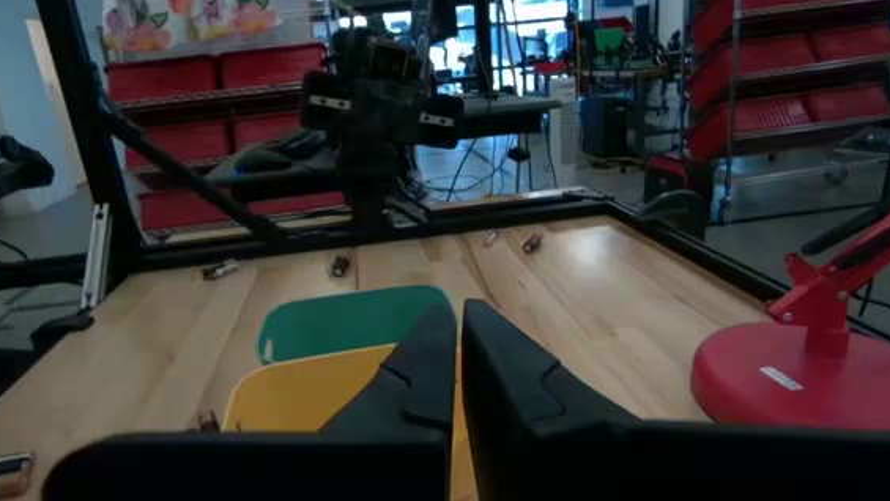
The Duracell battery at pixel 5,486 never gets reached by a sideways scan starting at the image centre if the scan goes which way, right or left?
right
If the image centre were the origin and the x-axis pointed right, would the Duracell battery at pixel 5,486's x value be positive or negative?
negative
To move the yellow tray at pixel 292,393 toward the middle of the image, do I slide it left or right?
right
